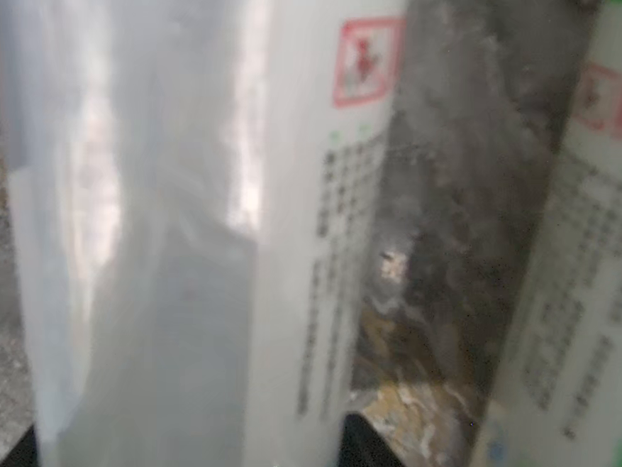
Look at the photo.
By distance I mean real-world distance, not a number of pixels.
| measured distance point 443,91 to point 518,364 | 43 mm. |
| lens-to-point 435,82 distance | 87 mm. |
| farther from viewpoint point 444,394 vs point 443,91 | Point 444,394. |
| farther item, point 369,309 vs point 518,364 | Point 369,309. |
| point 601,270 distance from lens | 71 mm. |
